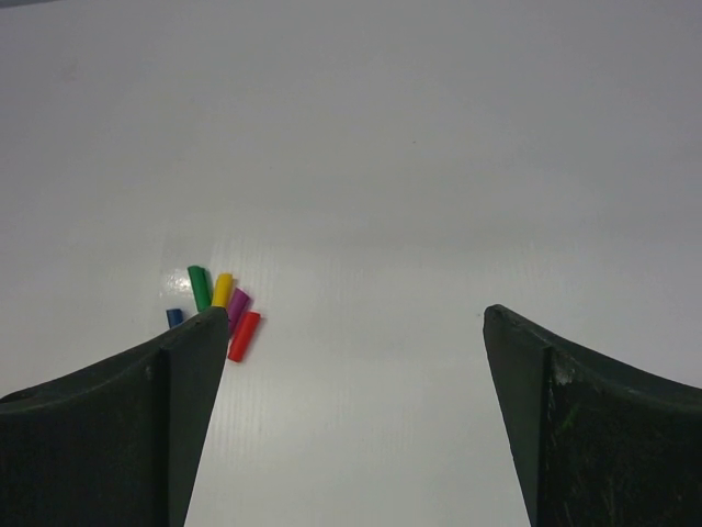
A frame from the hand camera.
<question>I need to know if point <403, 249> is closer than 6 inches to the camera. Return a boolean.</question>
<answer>False</answer>
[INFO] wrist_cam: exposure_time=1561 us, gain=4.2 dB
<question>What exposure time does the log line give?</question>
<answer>1561 us</answer>
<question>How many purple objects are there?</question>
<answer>One</answer>
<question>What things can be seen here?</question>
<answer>Small coloured sticks, two dark gripper fingers, a white surface</answer>
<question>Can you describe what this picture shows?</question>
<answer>Two dark gripper fingers reach over a plain pale surface, with a small cluster of green, yellow, purple, red and blue stick-like pieces near the left finger.</answer>
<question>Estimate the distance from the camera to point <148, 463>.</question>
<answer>About 3.7 inches</answer>
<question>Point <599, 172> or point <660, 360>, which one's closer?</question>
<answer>Point <660, 360></answer>
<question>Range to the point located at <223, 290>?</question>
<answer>About 14.0 inches</answer>
